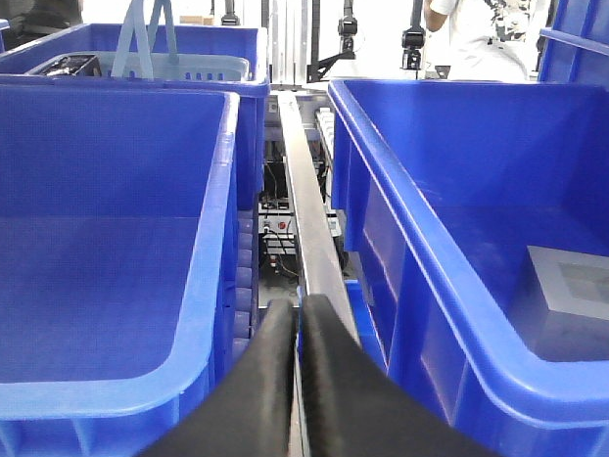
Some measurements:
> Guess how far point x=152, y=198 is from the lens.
57.3 centimeters
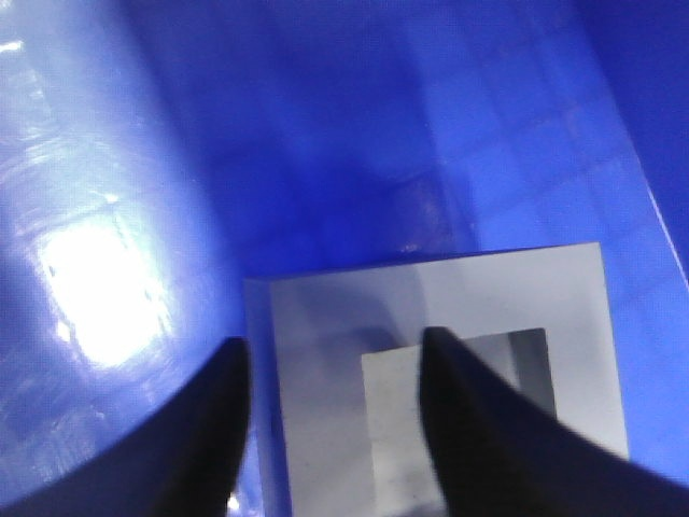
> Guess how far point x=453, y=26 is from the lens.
23.1 centimeters
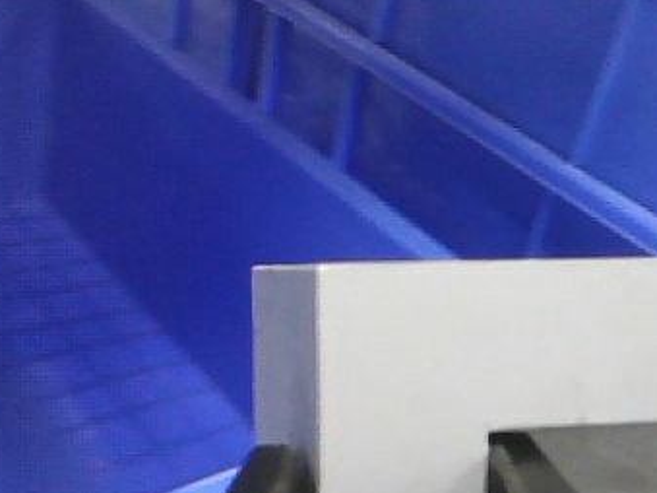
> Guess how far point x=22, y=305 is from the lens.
60.1 centimeters
